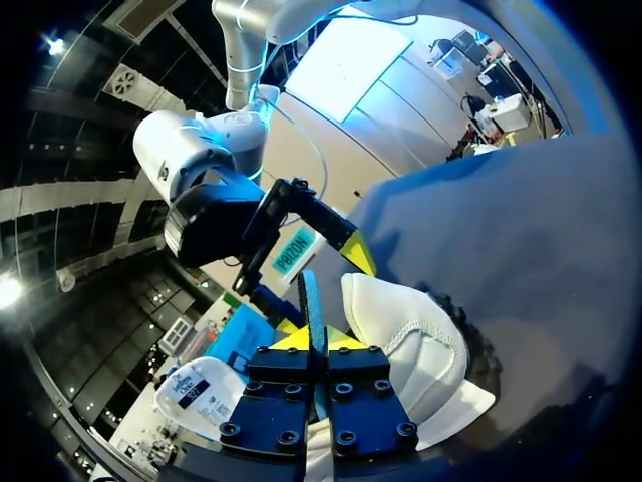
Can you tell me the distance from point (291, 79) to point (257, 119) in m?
1.768

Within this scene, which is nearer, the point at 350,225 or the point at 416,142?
the point at 350,225

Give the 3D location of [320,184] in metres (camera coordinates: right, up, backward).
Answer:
(0.010, 0.621, -2.078)

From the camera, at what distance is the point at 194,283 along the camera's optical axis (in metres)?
6.012

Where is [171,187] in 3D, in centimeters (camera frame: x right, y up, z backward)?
(-15.6, 6.1, -17.7)

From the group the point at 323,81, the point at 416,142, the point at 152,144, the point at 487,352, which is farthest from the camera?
the point at 416,142

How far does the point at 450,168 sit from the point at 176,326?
351.5 centimetres

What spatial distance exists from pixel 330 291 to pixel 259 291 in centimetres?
30.0

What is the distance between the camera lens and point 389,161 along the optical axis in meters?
1.961

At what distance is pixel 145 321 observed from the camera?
4300 millimetres

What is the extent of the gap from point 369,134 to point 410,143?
1.520 ft

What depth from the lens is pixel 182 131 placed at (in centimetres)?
18.9

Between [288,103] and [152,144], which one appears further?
[288,103]

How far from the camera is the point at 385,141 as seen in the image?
75.06 inches

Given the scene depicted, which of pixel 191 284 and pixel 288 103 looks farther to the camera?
pixel 191 284

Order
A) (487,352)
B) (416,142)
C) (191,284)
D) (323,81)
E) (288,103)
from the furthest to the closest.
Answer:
(191,284) > (416,142) > (288,103) > (323,81) > (487,352)

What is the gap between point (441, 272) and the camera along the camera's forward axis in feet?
0.702

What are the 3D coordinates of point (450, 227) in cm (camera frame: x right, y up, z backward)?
(17.8, 2.5, -24.8)

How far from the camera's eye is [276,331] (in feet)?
2.060

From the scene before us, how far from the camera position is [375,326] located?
8.6cm

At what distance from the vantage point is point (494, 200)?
19.0 centimetres

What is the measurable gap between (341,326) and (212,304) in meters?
6.733

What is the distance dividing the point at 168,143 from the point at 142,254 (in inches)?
302.85
